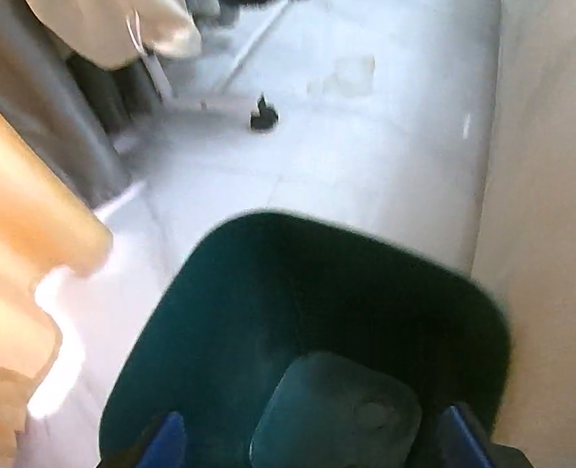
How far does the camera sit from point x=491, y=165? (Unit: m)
~0.465 metres
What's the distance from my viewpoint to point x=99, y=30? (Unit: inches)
~17.0 inches
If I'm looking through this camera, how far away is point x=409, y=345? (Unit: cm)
~37.1 centimetres
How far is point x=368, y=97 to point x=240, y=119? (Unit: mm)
~243 millimetres
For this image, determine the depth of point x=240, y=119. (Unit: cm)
~77.1 centimetres
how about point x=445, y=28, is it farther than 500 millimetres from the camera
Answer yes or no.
Yes
